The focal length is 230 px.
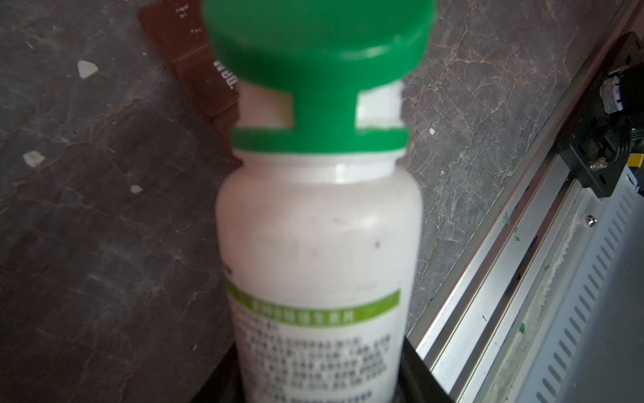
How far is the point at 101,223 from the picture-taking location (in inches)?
4.40

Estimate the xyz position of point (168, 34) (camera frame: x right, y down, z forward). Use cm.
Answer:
(-7.3, -7.5, 10.9)

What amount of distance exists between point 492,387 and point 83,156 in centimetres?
28.7

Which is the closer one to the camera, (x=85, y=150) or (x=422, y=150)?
(x=85, y=150)

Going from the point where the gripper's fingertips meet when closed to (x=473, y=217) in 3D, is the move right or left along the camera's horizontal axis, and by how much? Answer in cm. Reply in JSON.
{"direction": "right", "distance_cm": 12.2}

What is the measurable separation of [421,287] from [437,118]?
0.121 metres

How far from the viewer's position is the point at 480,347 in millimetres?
166

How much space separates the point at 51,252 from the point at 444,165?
238mm

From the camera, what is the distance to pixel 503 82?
8.09 inches

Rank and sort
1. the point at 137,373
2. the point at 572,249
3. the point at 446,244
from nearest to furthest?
the point at 137,373 → the point at 446,244 → the point at 572,249

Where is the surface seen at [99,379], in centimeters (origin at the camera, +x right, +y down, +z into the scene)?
(-10.3, 7.8, 10.5)

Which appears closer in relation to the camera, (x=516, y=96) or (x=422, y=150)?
(x=422, y=150)

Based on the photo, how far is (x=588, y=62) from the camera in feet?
0.810

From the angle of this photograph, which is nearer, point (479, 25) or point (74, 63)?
point (74, 63)

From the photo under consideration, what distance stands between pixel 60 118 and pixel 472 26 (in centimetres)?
30.0

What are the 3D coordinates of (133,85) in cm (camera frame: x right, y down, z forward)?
(-10.1, -5.8, 12.3)

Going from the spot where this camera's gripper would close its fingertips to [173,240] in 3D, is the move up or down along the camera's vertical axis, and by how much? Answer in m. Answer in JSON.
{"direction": "up", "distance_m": 0.031}

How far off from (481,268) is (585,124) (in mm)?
178

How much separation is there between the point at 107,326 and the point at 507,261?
0.870 ft

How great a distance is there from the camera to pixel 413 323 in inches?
6.05

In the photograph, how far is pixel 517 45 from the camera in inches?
8.54

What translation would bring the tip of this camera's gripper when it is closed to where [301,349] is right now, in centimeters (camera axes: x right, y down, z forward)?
(-0.3, -2.1, -4.5)

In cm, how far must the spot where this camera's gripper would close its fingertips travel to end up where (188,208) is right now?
9.0

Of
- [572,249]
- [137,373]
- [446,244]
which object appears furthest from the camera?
[572,249]

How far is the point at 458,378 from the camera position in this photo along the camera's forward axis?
15.9 centimetres

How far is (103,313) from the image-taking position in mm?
108

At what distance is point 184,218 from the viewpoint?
0.122 metres
